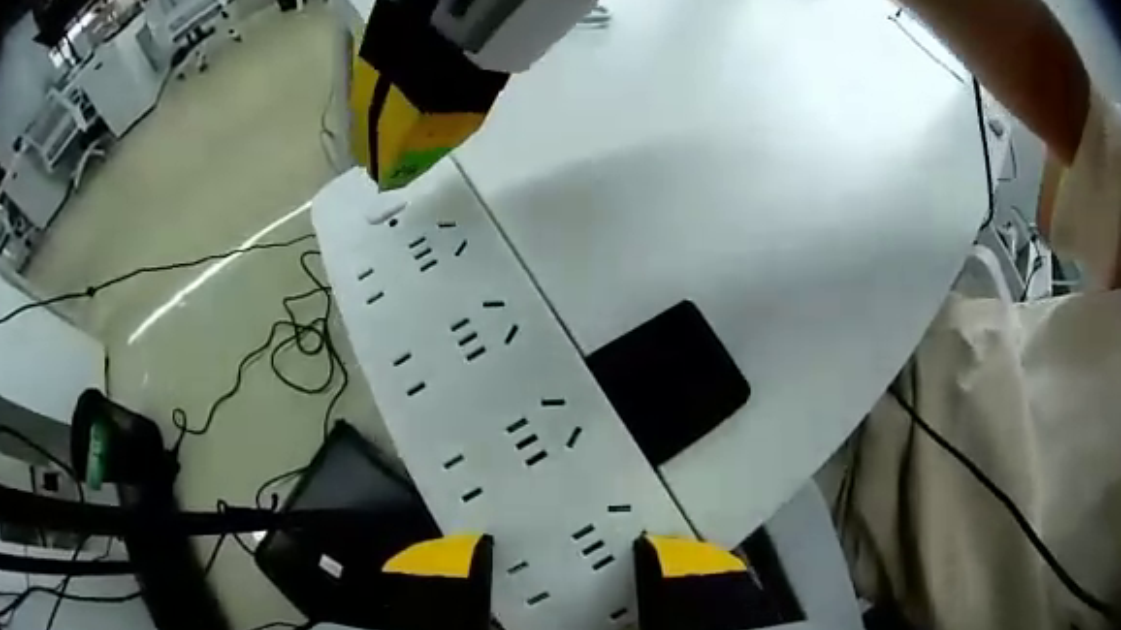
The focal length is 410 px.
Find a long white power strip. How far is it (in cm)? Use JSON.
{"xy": [518, 454], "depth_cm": 13.1}
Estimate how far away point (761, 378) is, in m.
0.158
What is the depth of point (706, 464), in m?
0.145
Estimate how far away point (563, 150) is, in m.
0.192
